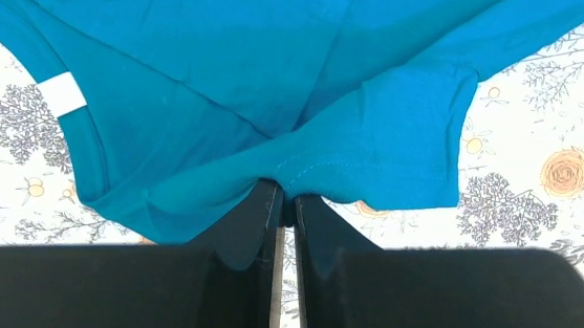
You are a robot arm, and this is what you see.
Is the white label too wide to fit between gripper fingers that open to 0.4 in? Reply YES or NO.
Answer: YES.
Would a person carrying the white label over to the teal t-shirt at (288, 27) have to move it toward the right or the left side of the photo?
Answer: Right.
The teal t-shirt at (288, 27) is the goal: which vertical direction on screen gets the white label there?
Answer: Up.
